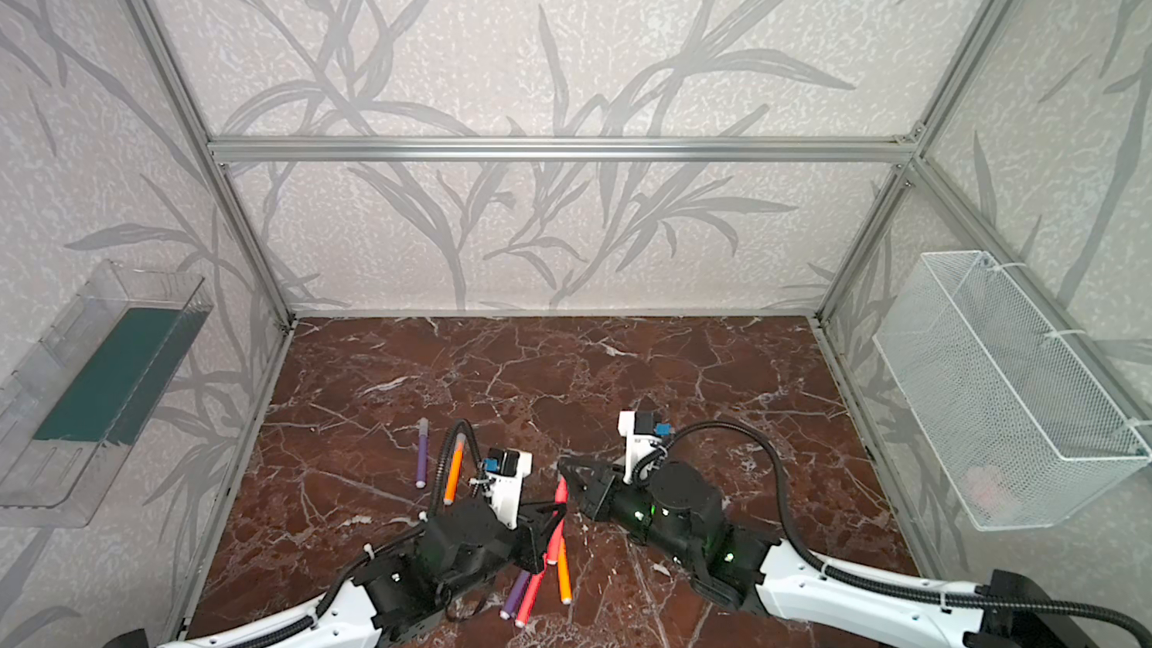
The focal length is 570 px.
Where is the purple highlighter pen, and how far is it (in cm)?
(421, 475), 97.7 cm
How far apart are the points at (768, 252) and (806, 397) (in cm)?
30.5
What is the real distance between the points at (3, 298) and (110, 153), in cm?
26.9
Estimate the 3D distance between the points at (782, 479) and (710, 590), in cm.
45.9
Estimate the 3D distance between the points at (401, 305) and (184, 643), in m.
0.887
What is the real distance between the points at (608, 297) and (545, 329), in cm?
16.3
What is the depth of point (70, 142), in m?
0.709
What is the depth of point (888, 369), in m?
0.892
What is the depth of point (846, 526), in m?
0.932
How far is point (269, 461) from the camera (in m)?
1.011
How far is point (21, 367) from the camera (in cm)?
64.0
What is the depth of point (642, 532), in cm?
66.2
